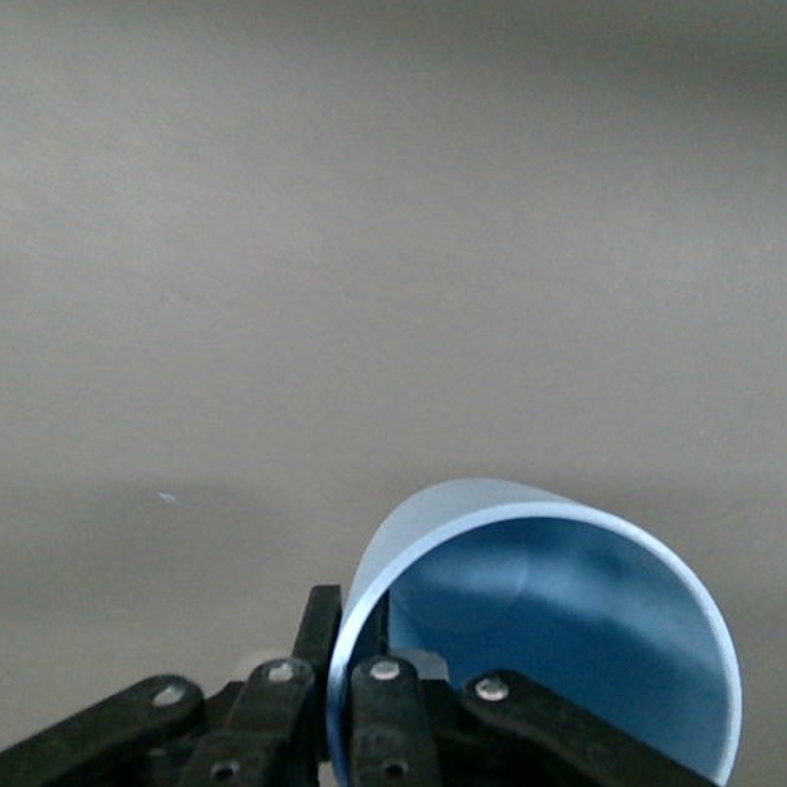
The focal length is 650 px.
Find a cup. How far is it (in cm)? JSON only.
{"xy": [555, 643], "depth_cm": 19.4}
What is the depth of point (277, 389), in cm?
38.0
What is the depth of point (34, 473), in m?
0.374
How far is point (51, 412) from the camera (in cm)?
37.1
